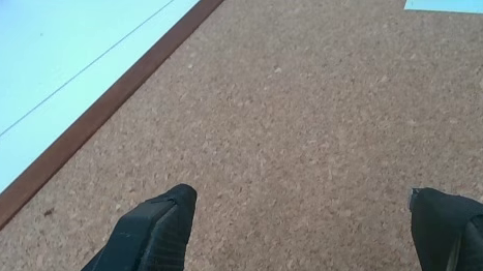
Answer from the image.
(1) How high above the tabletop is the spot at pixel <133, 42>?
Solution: Its height is 0 cm.
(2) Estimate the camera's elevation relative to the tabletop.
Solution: The camera is at 15 cm.
